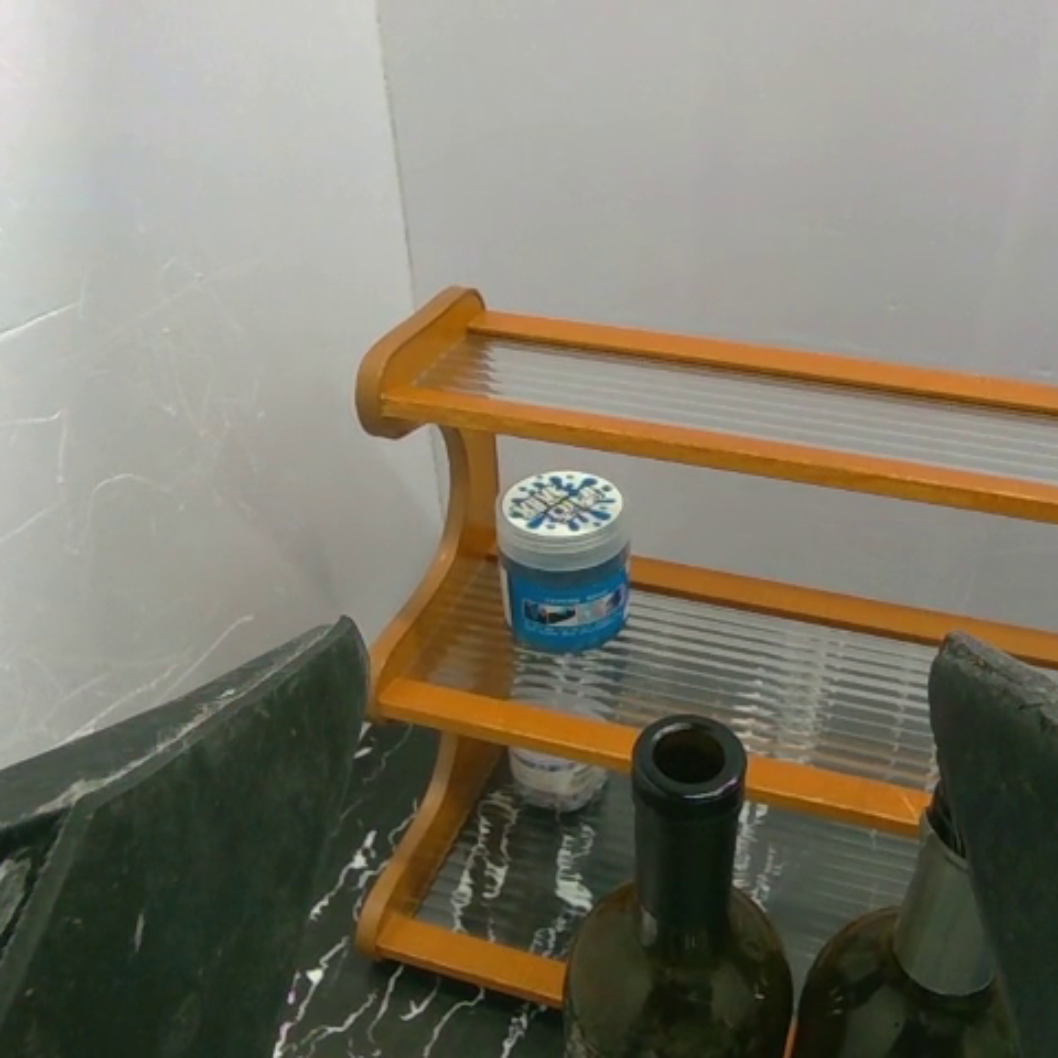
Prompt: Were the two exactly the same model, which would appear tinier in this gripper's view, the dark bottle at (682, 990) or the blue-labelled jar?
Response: the blue-labelled jar

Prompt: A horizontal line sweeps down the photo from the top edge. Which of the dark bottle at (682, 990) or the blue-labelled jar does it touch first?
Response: the blue-labelled jar

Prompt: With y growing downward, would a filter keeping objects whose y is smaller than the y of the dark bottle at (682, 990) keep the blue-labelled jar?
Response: yes

